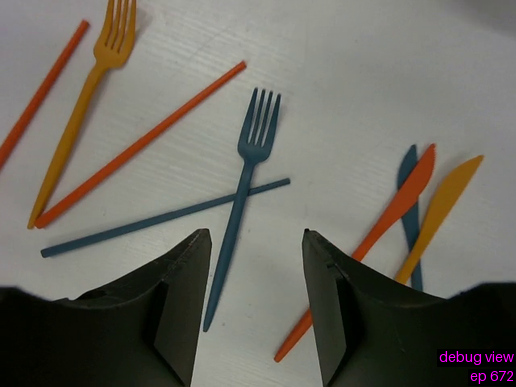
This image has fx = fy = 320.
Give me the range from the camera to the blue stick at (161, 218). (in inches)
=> The camera is 8.9 inches from the blue stick at (161, 218).
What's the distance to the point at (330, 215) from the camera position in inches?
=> Approximately 8.6 inches.
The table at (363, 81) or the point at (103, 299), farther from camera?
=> That would be the table at (363, 81).
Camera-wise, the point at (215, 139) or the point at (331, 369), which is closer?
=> The point at (331, 369), it seems.
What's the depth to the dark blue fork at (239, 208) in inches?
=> 8.6 inches from the camera.
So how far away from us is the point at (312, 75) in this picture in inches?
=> It's 8.2 inches away.
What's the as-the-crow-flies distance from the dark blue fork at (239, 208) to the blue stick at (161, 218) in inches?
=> I get 2.2 inches.
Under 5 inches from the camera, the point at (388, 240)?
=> No.
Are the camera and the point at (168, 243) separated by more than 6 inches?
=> Yes.
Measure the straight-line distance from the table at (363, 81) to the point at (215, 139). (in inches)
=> Estimated: 4.1 inches.
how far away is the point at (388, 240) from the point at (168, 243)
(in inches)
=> approx 6.1 inches
